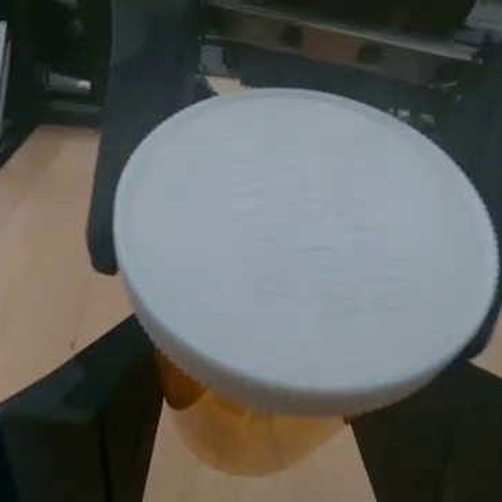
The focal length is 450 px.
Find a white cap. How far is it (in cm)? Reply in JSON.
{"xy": [303, 232], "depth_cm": 5.3}
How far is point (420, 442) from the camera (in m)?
0.067
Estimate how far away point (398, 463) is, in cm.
7.4
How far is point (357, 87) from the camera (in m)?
0.117
